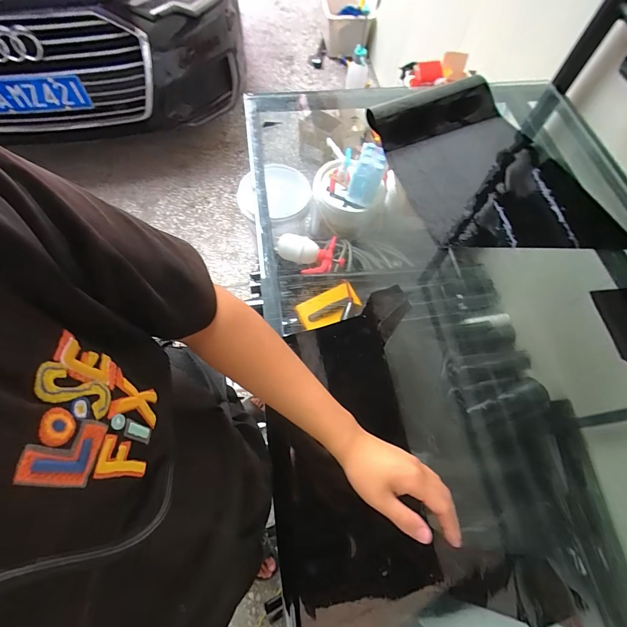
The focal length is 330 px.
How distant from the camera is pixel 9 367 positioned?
0.162 meters

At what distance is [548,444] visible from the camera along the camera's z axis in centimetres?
103.8

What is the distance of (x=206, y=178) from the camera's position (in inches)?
71.42

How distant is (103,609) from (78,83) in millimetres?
1863

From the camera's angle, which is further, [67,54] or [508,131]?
[67,54]

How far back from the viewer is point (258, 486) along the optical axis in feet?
1.344

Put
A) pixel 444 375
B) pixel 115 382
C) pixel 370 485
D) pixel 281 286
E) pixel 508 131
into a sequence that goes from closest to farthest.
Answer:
pixel 115 382 < pixel 370 485 < pixel 281 286 < pixel 508 131 < pixel 444 375

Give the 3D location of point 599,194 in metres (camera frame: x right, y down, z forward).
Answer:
(0.858, -0.358, 0.994)

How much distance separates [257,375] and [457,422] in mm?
906

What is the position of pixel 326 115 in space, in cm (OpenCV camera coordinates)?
(7.0, -103.2, 172.4)

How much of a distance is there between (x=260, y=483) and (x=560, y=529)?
1.121 m

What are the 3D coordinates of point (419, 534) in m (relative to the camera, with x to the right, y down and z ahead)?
(0.104, 0.216, 0.320)

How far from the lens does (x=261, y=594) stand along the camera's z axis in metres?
1.061

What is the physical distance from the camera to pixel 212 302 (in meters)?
0.340

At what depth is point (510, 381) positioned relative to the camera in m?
1.122

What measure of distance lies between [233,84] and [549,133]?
1550mm

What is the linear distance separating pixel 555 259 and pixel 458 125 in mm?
865

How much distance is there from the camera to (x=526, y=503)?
1.075 meters

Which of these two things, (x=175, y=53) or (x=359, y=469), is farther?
(x=175, y=53)

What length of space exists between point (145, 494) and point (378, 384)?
411mm

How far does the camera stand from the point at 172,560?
24.6 cm

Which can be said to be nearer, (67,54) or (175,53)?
(67,54)

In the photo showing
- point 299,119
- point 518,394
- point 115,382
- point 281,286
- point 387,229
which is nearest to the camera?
point 115,382
